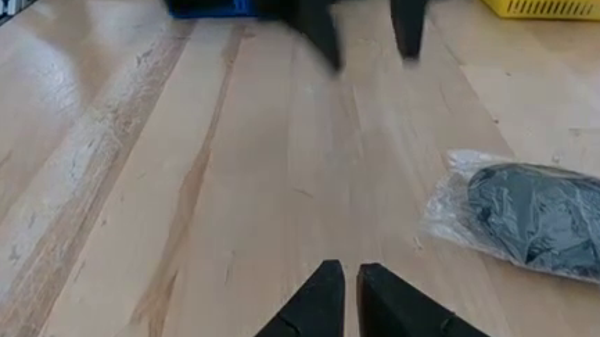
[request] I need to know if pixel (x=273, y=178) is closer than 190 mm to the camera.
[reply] No.
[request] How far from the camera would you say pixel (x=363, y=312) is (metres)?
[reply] 0.098 m.
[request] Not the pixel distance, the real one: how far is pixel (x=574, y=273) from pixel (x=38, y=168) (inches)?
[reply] 10.9 in.
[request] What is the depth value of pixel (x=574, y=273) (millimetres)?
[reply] 188 mm.
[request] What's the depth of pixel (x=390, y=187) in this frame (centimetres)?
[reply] 25.0 cm.
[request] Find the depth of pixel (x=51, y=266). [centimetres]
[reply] 19.9 cm.
